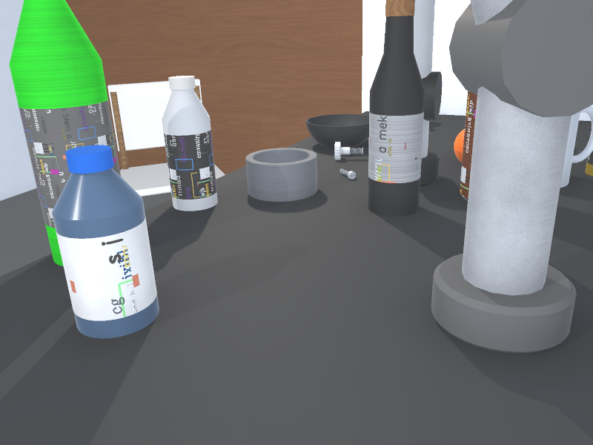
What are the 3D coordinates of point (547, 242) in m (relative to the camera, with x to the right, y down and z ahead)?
(0.165, 0.013, 0.338)

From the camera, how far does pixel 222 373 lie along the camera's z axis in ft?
1.09

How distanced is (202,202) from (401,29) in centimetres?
30.1

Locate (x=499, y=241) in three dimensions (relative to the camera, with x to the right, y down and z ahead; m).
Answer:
(0.133, 0.012, 0.335)

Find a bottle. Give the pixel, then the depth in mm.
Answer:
(104, 247), 353 mm

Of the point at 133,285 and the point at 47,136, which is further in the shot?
the point at 47,136

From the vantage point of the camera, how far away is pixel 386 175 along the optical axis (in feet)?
1.89

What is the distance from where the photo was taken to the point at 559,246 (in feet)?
1.63

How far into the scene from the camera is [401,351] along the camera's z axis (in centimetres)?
34.9

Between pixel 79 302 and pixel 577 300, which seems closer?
pixel 79 302

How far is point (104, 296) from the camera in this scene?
14.34 inches

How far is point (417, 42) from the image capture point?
2.081ft

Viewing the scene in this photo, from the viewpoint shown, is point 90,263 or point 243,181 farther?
point 243,181

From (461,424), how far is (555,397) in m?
0.06

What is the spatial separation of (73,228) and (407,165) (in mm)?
359

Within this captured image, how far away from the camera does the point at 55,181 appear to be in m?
0.46

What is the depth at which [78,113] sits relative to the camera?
0.45 m

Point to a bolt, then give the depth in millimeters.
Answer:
(345, 150), 833 millimeters

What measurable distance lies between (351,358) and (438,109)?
1.467ft
